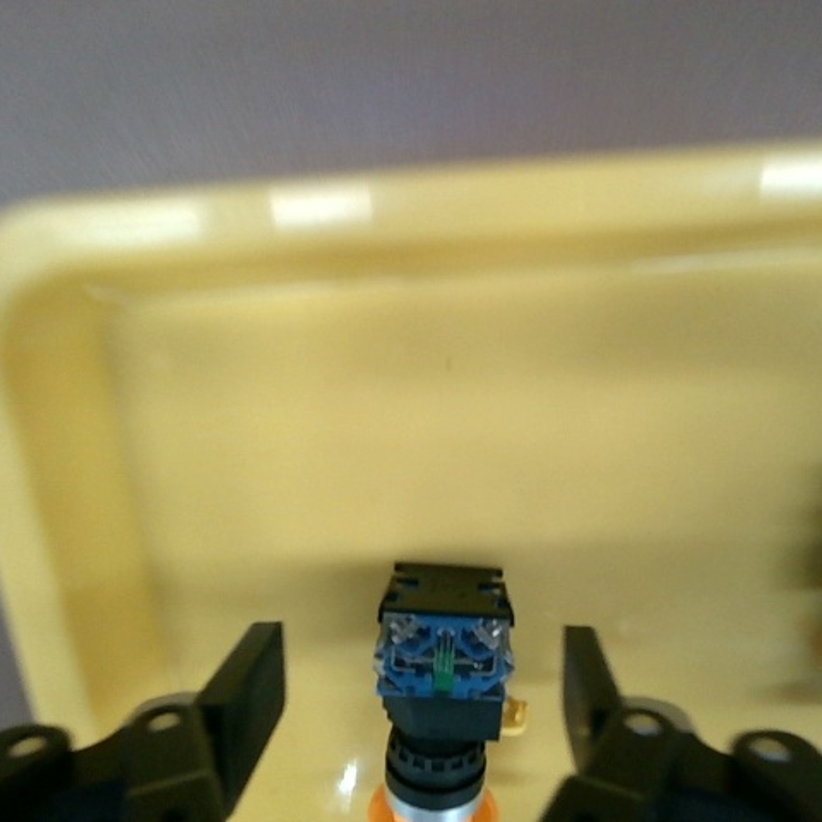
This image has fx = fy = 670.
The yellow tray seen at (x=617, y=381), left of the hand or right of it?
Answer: right
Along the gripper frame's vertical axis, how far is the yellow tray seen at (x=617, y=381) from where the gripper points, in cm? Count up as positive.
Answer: 6.6
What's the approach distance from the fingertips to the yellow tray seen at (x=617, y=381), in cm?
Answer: 3.0
